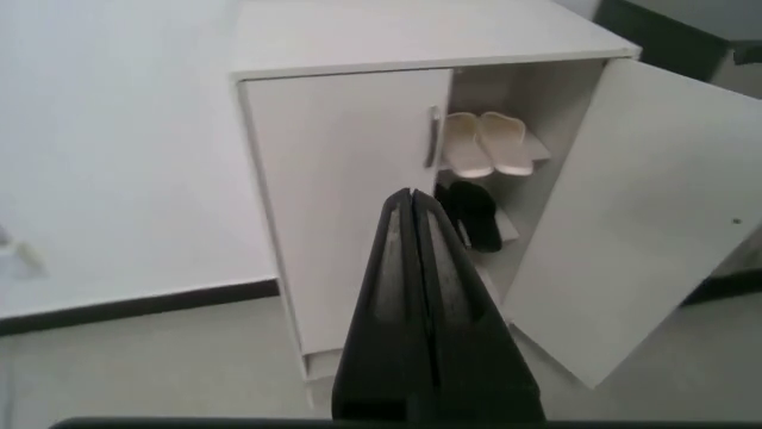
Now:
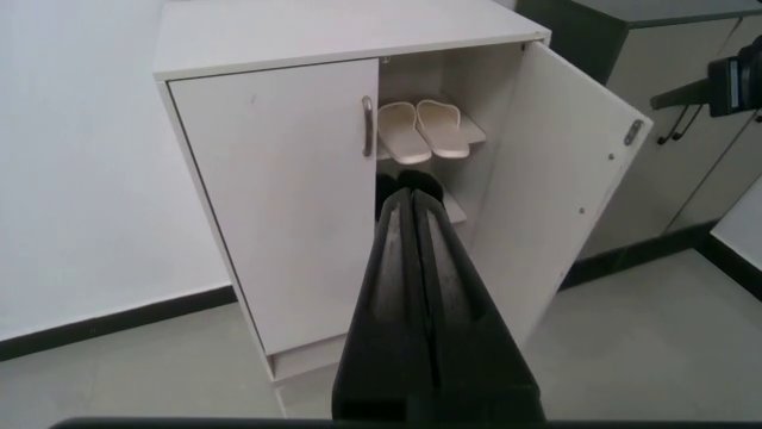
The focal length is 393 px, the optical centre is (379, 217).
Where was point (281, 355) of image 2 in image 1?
[317, 355]
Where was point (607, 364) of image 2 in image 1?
[660, 407]
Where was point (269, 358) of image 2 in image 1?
[305, 356]
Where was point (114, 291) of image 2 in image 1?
[167, 274]
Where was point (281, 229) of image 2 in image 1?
[334, 232]
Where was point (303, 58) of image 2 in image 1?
[376, 65]
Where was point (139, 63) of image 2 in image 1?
[213, 59]
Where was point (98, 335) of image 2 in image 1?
[148, 313]
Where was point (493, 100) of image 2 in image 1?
[564, 117]
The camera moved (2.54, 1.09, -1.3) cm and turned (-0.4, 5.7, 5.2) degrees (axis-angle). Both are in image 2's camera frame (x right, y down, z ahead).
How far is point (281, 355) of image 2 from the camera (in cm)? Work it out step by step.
In image 1: (317, 355)
Lens distortion: small
With the camera's turn undone = (317, 355) rotated by (0.4, -5.7, -5.2) degrees = (289, 361)
Parallax in x = 289 - 281 = 8 px, too small to triangulate
Depth ≈ 102.7 cm
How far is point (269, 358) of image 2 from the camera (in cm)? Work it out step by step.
In image 1: (305, 356)
Lens distortion: small
With the camera's turn undone = (305, 356) rotated by (0.4, -5.7, -5.2) degrees = (277, 364)
Parallax in x = 277 - 269 = 8 px, too small to triangulate
Depth ≈ 93.8 cm
